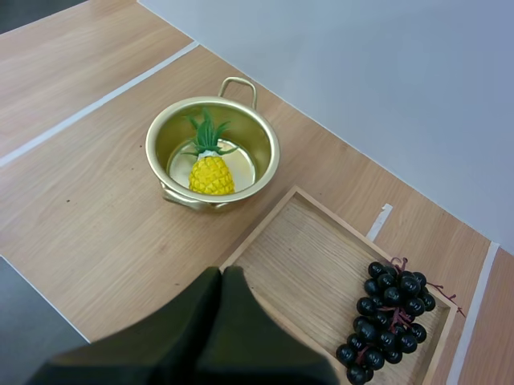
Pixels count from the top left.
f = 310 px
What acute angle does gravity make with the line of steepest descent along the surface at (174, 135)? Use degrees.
9
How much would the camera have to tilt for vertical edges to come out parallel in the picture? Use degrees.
59
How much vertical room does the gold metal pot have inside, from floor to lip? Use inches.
2.6
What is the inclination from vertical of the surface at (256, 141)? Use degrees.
7
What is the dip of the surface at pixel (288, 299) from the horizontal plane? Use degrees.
1
